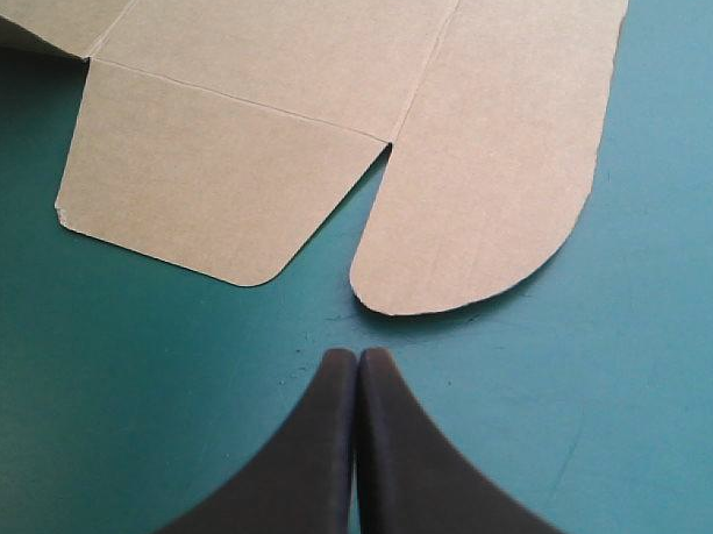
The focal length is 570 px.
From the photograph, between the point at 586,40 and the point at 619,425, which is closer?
the point at 619,425

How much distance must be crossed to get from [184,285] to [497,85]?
0.627 ft

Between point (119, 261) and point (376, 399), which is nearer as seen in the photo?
point (376, 399)

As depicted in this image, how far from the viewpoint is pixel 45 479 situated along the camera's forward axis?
227mm

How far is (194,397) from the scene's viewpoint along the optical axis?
23.8 cm

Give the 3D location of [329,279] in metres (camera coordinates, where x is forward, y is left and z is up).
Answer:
(0.258, 0.012, -0.006)

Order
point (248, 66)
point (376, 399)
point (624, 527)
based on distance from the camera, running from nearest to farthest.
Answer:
1. point (376, 399)
2. point (624, 527)
3. point (248, 66)

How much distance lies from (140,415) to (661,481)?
20.3 cm

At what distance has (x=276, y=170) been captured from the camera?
28.1 centimetres

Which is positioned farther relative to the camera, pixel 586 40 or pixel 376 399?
pixel 586 40

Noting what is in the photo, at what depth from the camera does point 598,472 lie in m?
0.224

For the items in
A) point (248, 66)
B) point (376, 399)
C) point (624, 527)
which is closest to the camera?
point (376, 399)

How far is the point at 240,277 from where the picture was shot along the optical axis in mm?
258

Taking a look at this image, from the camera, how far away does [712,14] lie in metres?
0.327

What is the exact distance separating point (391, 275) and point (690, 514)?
0.143 meters

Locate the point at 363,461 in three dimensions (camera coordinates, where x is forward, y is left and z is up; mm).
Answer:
(95, -1, -31)

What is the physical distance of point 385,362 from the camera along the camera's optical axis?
11.2 centimetres

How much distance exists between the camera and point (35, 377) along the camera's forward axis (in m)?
0.243

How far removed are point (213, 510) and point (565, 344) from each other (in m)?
0.205

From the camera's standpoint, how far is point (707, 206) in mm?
272

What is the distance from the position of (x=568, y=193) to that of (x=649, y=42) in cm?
11.8

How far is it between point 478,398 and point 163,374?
0.427 feet

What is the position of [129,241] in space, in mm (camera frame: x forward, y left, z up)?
(267, 105, 12)
